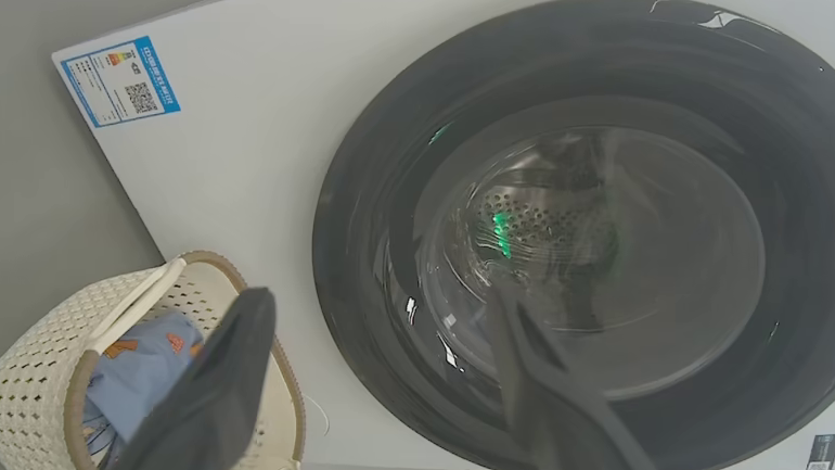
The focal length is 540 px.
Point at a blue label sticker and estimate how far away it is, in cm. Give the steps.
Position in the image: (118, 79)
Edges: (108, 47), (130, 120)
Size in pixels = sqrt((130 - 108)^2 + (120 - 47)^2) = 76 px
Physical size: about 6.6 cm
Distance from the camera = focal length * physical size / size in pixels = 540 * 6.6 / 76 = 46.9 cm
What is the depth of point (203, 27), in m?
0.43
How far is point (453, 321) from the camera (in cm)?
54.5
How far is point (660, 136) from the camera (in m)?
0.40
